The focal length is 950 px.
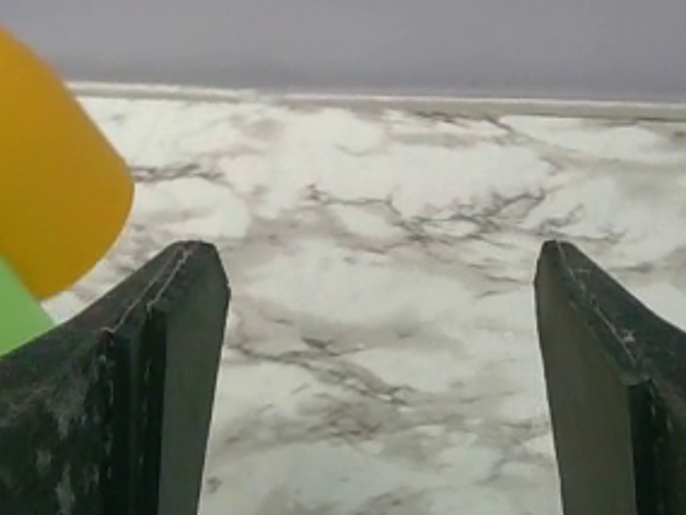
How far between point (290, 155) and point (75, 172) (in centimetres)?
32.9

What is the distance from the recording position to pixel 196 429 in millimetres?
135

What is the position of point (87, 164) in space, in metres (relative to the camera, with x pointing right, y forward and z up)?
(-0.083, 0.313, 0.031)

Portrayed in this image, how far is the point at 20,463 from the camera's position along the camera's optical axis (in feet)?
0.257

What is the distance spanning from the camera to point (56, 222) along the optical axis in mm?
309

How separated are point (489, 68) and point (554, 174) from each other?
9.9 cm

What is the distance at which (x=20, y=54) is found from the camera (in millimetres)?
313

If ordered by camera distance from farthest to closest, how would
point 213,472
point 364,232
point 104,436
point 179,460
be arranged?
point 364,232, point 213,472, point 179,460, point 104,436

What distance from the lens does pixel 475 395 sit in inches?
19.27

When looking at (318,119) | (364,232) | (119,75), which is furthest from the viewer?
(119,75)

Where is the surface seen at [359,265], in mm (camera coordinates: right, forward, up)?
(10, 558, -4)

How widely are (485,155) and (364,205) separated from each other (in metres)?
0.087

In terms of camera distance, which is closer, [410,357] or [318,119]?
[410,357]

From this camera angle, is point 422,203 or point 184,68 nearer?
point 422,203

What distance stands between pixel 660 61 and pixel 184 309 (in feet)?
1.798

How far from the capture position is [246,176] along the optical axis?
62.4 centimetres

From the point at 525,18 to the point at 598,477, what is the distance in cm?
54.0

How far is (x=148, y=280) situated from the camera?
0.128m

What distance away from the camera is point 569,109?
0.622 m

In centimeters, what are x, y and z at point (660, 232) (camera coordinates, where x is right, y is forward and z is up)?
(18.6, 54.2, 1.5)

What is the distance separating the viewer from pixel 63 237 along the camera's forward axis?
1.016 ft

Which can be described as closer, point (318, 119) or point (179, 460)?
point (179, 460)

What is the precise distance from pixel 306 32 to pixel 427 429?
0.299 metres
